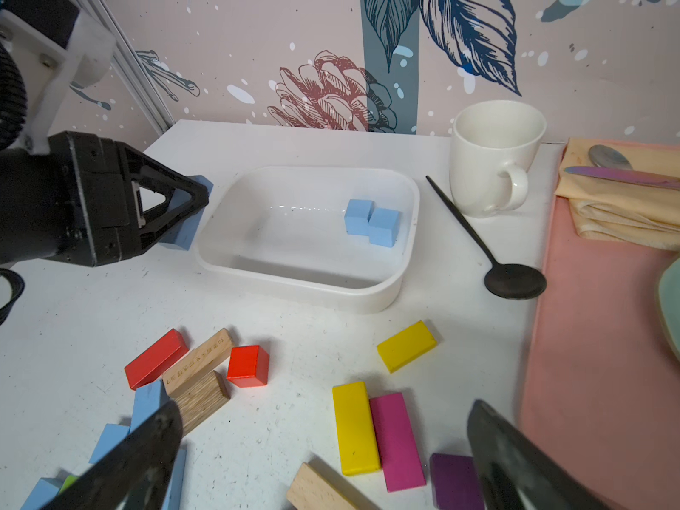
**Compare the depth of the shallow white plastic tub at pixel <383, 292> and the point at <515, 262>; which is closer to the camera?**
The shallow white plastic tub at pixel <383, 292> is in front.

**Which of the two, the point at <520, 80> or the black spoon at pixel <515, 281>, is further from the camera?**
The point at <520, 80> is the farther one.

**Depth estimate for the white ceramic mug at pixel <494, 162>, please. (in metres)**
About 0.28 m from the camera.

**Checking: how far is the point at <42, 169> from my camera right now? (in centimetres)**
Looks like 14 cm.

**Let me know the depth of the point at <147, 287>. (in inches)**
Approximately 15 in.

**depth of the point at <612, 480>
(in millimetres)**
Maybe 208 mm.

